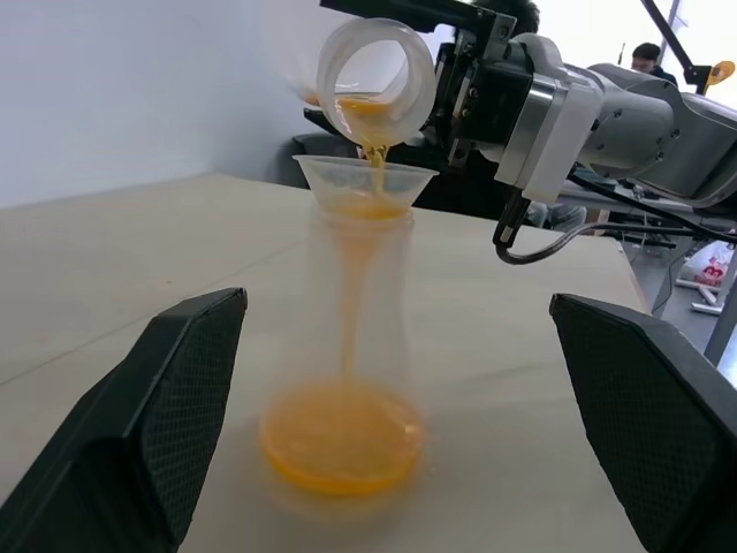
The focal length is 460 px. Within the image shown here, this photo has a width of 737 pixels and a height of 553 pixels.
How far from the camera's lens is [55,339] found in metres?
0.323

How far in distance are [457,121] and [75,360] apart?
287 mm

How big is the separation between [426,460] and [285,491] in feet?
0.250

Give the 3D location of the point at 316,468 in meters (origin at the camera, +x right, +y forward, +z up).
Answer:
(-0.026, 0.226, -0.095)

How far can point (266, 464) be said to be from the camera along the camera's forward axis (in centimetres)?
22.9

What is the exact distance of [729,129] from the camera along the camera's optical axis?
9.75 inches

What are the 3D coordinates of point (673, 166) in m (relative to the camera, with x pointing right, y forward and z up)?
(0.177, 0.261, 0.065)

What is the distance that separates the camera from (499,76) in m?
0.191

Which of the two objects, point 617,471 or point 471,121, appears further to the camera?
point 471,121

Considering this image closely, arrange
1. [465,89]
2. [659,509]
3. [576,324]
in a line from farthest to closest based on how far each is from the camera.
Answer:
1. [465,89]
2. [576,324]
3. [659,509]

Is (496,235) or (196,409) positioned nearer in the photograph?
(196,409)

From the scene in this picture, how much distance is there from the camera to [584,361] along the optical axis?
87mm

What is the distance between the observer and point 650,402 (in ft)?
0.222

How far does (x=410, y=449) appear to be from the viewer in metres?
0.245

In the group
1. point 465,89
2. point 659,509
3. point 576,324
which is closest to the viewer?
point 659,509

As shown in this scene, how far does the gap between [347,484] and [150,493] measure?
175mm

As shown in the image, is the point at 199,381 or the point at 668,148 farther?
the point at 668,148

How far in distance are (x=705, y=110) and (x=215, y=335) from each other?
0.289 metres

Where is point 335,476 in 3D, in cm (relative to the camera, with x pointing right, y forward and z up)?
(-1.6, 22.2, -9.8)

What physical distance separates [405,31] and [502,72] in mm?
46

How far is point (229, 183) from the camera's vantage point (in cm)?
83.8

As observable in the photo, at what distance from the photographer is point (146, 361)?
66mm
